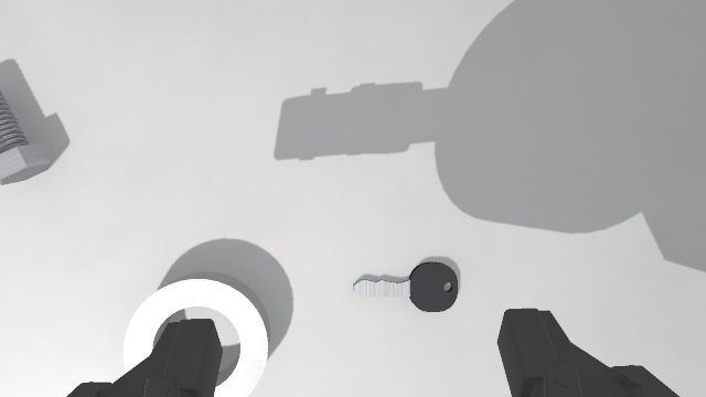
The distance from the camera to the spot at (641, 276) comes out to 23.3 cm.
In camera coordinates, the bolt at (18, 150) has a depth of 18.7 cm.
Seen from the camera, the key at (417, 287) lies at a depth of 21.8 cm.
The depth at the spot at (665, 190) is 23.4 cm.
The picture puts the spot at (383, 170) at a depth of 22.0 cm.
The key at (417, 287) lies at a distance from the bolt at (18, 150) of about 16.0 cm.
